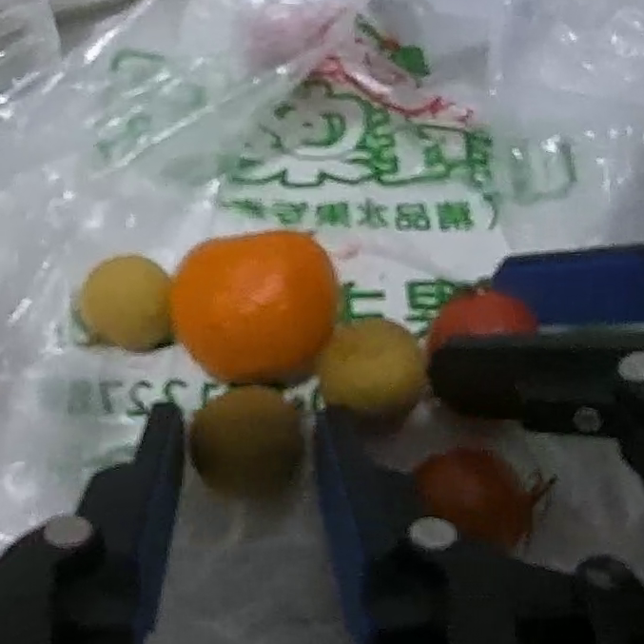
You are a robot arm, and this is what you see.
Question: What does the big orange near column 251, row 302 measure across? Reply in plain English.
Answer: The width across the big orange near column 251, row 302 works out to 3.8 centimetres.

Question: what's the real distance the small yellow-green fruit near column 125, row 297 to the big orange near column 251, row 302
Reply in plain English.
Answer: A straight line from the small yellow-green fruit near column 125, row 297 to the big orange near column 251, row 302 would be 4.0 centimetres long.

